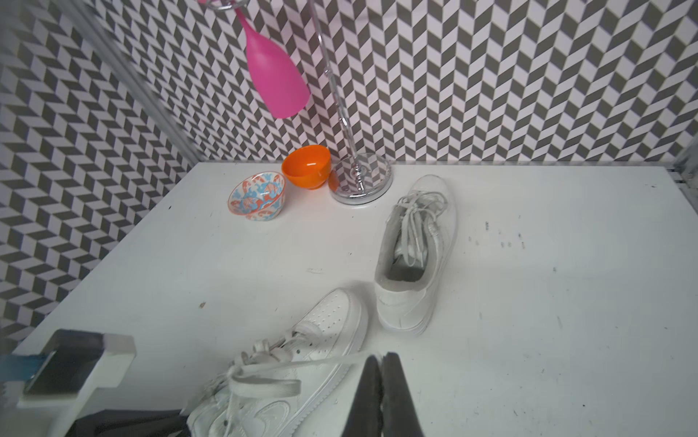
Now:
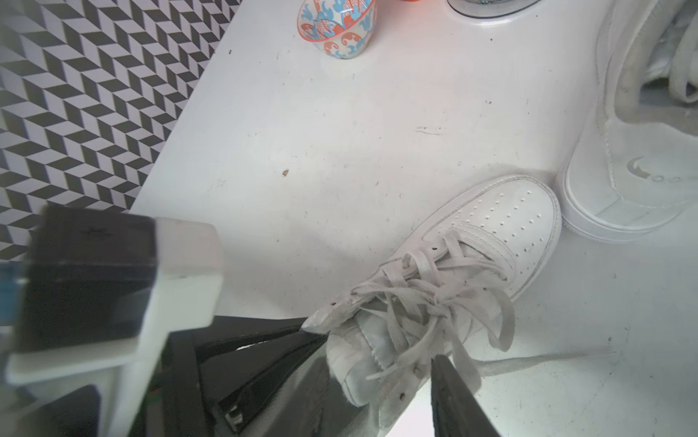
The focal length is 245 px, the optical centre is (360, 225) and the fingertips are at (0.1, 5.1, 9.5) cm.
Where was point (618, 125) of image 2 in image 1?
[374, 280]
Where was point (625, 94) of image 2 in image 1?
[379, 265]
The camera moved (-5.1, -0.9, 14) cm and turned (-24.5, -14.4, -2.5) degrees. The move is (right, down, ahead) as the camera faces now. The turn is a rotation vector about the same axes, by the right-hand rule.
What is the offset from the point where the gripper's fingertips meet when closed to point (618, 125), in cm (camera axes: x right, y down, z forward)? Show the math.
In image 1: (374, 280)
Lens distortion: small
Without the rotation = (374, 280) rotated by (24.5, 14.4, 2.5) degrees = (439, 175)
Parallax in x = 439 - 618 = -179 px
Pixels from centre = 439 - 360 = 79 px
Depth = (focal length × move right - pixels from centre × move ahead) / parallax = (245 × (-5.1) - 79 × 14) / (-179) = (-1249.5 - 1106) / (-179) = -2355.5 / (-179) = 13.2 cm
Right of the camera ≈ 13.9 cm
Down from the camera ≈ -5.1 cm
From the fingertips = (right, down, depth) - fingertips = (13.9, -5.1, 13.2) - (0.1, 5.1, 9.5) = (13.8, -10.2, 3.7) cm
Would the fingertips close on that exact spot? no
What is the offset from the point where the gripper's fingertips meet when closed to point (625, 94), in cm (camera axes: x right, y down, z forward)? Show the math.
In image 1: (379, 265)
Lens distortion: small
Without the rotation = (379, 265) rotated by (24.5, 14.4, 2.5) degrees = (446, 159)
Parallax in x = 446 - 625 = -179 px
Pixels from centre = 446 - 360 = 86 px
Depth = (focal length × move right - pixels from centre × move ahead) / parallax = (245 × (-5.1) - 86 × 14) / (-179) = (-1249.5 - 1204) / (-179) = -2453.5 / (-179) = 13.7 cm
Right of the camera ≈ 14.8 cm
Down from the camera ≈ -7.0 cm
From the fingertips = (right, down, depth) - fingertips = (14.8, -7.0, 13.7) - (0.1, 5.1, 9.5) = (14.7, -12.1, 4.2) cm
Would the fingertips close on that exact spot? no
